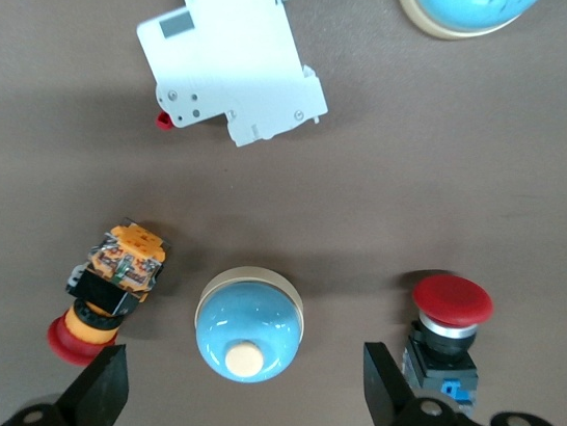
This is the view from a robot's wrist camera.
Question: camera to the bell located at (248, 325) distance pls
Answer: About 20.8cm from the camera.

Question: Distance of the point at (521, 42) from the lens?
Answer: I'd estimate 19.5cm.

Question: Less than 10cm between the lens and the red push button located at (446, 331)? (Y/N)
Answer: N

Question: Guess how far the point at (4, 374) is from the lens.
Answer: Depth: 26.2cm.

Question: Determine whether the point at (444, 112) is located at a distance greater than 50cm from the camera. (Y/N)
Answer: N

